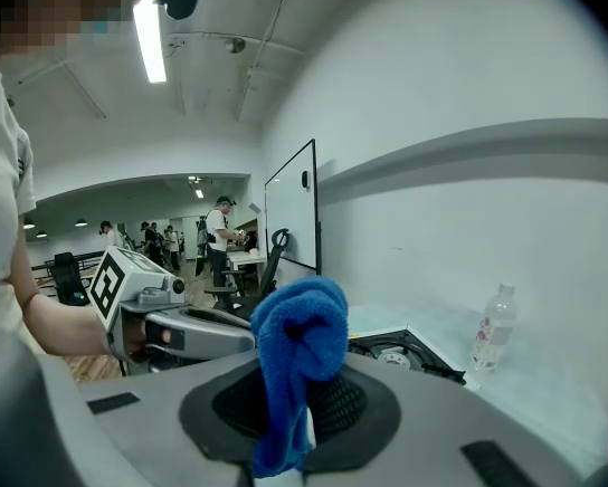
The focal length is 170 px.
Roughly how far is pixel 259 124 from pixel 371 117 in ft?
8.751

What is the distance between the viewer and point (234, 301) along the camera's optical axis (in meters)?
1.431

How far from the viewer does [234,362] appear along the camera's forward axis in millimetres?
71

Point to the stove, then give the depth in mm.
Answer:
(405, 351), 295 mm

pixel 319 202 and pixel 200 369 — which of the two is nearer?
pixel 200 369

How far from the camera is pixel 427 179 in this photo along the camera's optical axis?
2.362 feet

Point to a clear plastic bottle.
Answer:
[493,331]

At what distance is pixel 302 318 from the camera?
73mm

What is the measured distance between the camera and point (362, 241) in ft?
3.769

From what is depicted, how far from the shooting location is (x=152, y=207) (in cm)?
383.2

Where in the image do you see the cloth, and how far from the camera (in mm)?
(297, 328), 74 mm

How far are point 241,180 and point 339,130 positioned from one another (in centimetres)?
269.3

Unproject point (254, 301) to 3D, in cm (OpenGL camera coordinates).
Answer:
(-45.5, -52.3, -143.7)

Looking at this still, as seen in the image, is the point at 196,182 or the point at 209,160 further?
the point at 196,182

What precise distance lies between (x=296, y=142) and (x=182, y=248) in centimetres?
453.1

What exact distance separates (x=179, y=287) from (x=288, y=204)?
4.388ft

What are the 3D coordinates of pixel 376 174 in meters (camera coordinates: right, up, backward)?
(0.454, 0.440, -0.998)

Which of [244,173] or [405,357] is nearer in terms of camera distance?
[405,357]

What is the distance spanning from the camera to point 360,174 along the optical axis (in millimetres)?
1114

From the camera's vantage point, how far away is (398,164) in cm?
85.0
